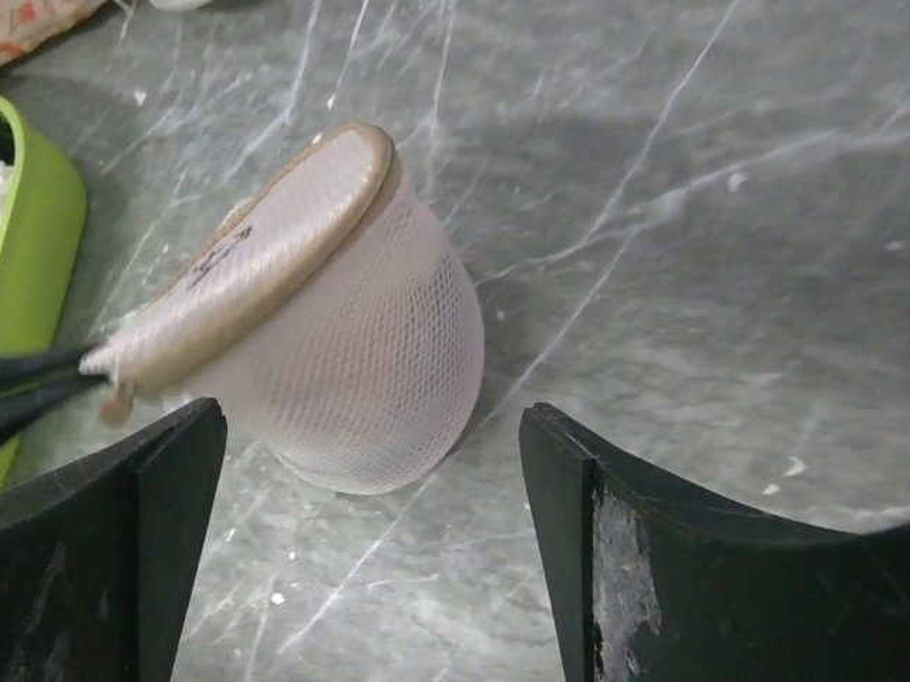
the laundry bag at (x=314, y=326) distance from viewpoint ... 22cm
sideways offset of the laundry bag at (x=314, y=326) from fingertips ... left by 2cm
